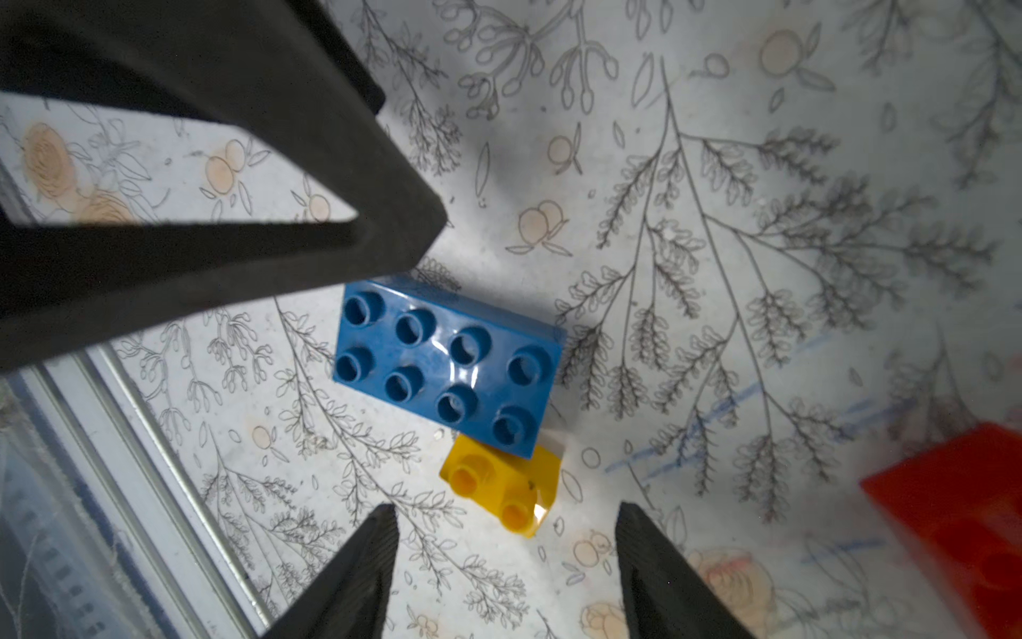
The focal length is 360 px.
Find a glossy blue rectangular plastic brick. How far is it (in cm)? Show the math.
Location: (448, 366)
Edge pixels: (340, 324), (549, 396)
Size in pixels = √((549 - 340)² + (396 - 324)²) = 221 px
Physical size ≈ 6.3 cm
Depth = focal length · physical size / size in pixels = 360 · 6.3 / 221 = 10.3 cm
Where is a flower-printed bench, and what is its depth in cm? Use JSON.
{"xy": [719, 166], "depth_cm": 9.2}
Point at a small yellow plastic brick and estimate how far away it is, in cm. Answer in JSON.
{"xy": [486, 470], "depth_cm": 10.1}
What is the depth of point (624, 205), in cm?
9.9
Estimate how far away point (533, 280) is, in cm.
10.8
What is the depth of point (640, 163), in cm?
9.6
